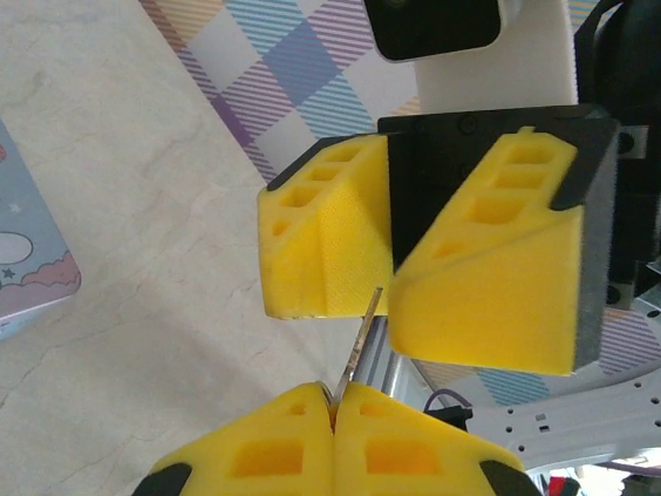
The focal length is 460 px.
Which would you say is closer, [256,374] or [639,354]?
[256,374]

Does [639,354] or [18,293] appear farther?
[639,354]

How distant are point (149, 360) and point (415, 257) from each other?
34.3cm

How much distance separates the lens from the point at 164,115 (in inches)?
21.40

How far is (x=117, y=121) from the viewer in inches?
18.66

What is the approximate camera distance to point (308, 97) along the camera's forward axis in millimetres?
682

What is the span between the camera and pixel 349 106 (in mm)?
671

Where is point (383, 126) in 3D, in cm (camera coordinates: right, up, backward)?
(1.8, 4.2, -15.7)

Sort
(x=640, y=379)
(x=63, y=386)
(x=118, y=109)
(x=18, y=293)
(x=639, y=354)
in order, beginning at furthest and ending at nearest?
(x=639, y=354) > (x=118, y=109) > (x=640, y=379) > (x=63, y=386) > (x=18, y=293)

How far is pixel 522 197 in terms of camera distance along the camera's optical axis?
0.090 metres

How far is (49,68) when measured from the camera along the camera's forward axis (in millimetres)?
431

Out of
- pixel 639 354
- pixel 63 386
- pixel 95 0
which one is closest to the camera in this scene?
pixel 63 386

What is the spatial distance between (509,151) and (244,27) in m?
0.657

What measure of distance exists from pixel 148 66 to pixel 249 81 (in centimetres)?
16.9

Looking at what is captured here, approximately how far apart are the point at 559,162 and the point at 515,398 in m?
0.773

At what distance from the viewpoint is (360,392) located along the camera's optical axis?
8.7 centimetres

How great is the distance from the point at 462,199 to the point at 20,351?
0.317 metres

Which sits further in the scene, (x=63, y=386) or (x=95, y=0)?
(x=95, y=0)

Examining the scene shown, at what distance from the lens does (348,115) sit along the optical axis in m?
0.677

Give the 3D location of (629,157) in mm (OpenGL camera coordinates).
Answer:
(84, 25, -128)

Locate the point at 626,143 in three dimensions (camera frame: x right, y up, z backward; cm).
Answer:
(8.3, 2.9, -12.7)

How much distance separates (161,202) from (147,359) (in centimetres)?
17.1

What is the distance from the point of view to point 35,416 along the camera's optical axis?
0.289 metres
